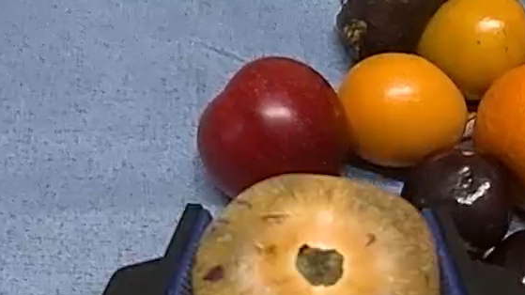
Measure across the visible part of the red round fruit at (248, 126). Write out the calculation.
Physical size ≈ 3.9 cm
Edge pixels: (197, 137), (341, 107)
Size in pixels = √((341 - 197)² + (137 - 107)²) = 147 px
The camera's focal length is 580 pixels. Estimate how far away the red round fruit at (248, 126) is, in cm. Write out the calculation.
Distance from the camera = focal length × physical size / size in pixels = 580 × 3.9 / 147 = 15.4 cm
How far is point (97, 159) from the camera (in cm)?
17.2
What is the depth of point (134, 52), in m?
0.203
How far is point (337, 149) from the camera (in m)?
0.152
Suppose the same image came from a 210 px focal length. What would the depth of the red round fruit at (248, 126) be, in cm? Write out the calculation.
Distance from the camera = focal length × physical size / size in pixels = 210 × 3.9 / 147 = 5.6 cm
